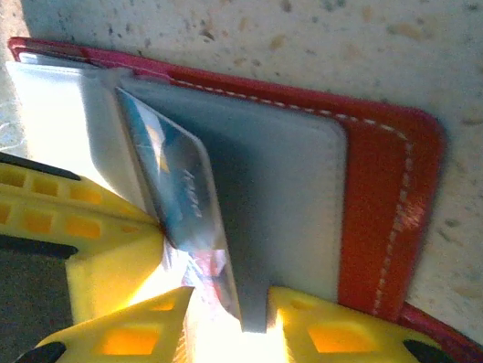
> Given the wrist camera frame, should the end effector be moved up or down to point directly at the small red folding card holder at pixel 395,143?
up
> Checking alignment with the small red folding card holder at pixel 395,143: does the arm go left or right?
right
